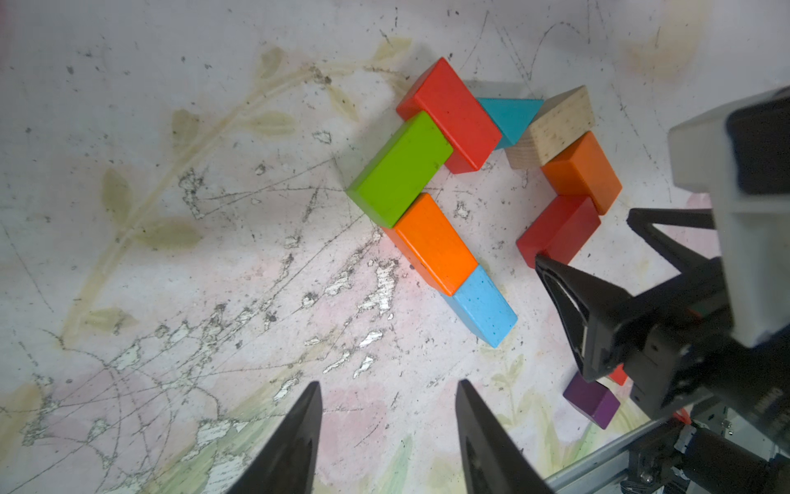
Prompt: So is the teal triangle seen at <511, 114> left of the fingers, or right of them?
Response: Confirmed: right.

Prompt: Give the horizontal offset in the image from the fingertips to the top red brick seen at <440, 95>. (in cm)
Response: It comes to 3 cm right.

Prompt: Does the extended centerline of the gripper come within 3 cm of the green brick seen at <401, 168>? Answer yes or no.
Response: no

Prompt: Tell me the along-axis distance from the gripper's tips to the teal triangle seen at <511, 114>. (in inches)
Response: 5 in forward.

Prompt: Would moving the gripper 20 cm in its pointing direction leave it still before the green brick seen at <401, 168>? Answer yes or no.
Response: no

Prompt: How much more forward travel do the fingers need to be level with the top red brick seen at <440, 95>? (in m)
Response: It's 0.12 m.

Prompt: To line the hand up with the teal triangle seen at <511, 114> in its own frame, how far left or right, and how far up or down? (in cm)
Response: You'd move 8 cm right and 8 cm up.

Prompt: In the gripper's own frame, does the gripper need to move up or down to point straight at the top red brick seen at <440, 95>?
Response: The gripper should go up.

